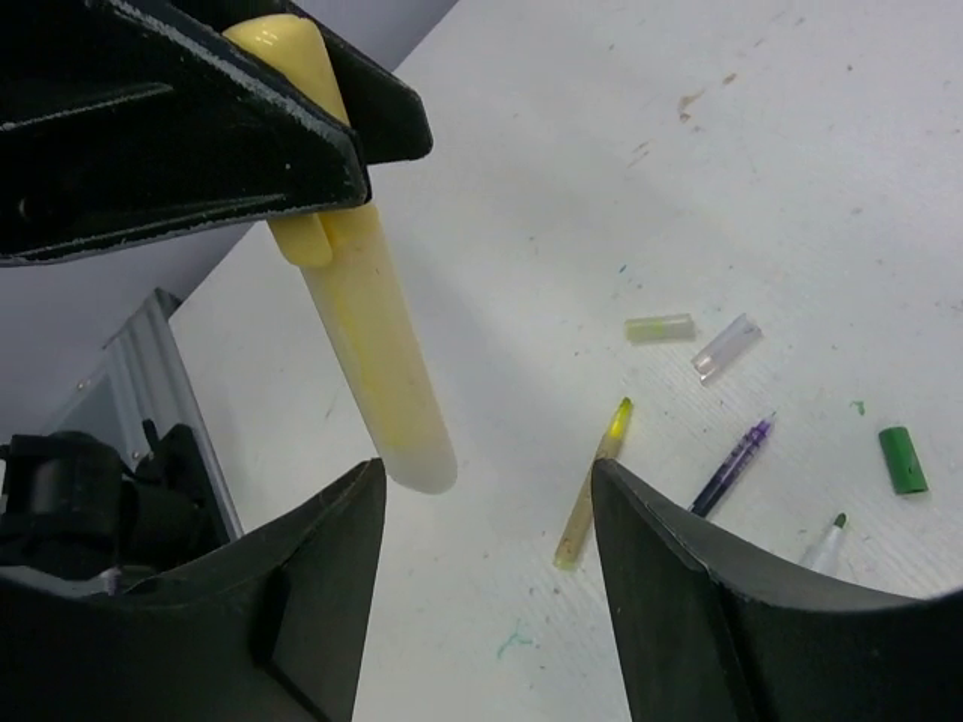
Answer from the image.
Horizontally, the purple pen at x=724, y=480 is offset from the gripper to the right.
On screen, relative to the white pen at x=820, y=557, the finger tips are higher.
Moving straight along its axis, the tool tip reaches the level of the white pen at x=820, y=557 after 3 centimetres.
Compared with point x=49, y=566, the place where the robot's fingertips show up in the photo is higher.
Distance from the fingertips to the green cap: 23 centimetres.
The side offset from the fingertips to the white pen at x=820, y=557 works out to 16 centimetres right.
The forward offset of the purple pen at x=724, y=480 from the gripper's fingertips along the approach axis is 7 centimetres.
